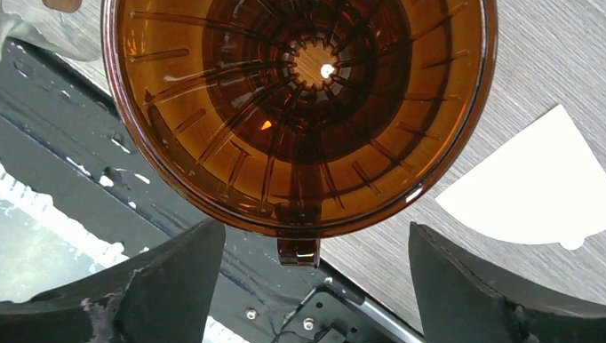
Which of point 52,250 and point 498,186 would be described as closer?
point 498,186

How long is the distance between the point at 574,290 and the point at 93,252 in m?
0.437

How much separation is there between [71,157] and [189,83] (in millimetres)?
263

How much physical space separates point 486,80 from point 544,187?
0.844 ft

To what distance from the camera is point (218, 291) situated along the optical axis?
0.356m

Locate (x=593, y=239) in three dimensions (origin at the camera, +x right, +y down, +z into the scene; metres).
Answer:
(0.247, 0.058, 0.310)

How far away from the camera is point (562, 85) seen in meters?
0.286

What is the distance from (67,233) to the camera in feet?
1.180

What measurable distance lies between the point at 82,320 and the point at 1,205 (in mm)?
381

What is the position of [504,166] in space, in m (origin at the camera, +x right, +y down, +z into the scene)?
(0.164, -0.004, 0.305)

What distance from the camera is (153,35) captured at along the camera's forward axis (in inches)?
4.73

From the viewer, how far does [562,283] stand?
0.322 metres

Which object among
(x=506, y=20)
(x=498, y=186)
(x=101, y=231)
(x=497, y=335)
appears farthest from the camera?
(x=101, y=231)

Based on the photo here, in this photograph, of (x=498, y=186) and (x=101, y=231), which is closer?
(x=498, y=186)

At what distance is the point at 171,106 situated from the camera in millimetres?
126

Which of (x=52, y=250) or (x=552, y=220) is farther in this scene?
(x=52, y=250)

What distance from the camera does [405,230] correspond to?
327 mm

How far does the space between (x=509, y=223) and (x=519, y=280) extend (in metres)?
0.263

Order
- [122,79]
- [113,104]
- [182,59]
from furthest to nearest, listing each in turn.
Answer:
1. [113,104]
2. [182,59]
3. [122,79]

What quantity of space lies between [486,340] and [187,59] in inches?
4.80

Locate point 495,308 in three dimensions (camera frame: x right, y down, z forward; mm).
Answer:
(38, 27, 73)

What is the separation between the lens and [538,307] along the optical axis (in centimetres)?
6.4

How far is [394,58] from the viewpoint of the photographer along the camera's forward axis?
5.53 inches
